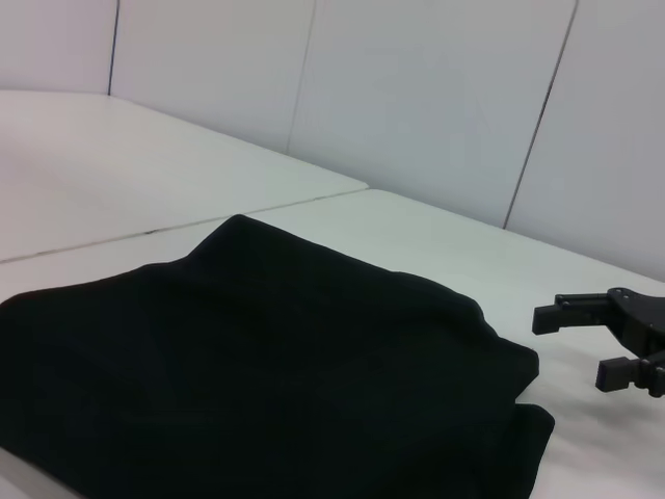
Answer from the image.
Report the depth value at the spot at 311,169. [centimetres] 99.3 centimeters
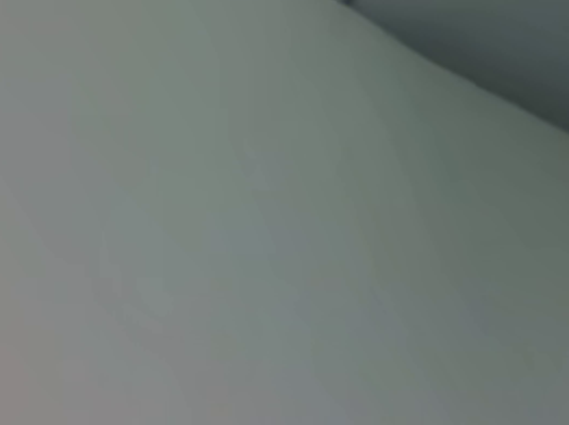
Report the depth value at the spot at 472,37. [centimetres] 85.1 centimeters
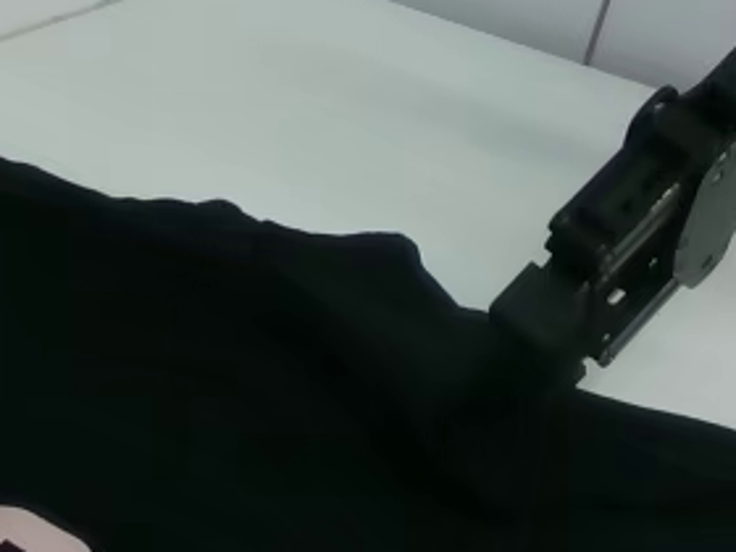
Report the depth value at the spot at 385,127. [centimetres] 71.2 centimeters
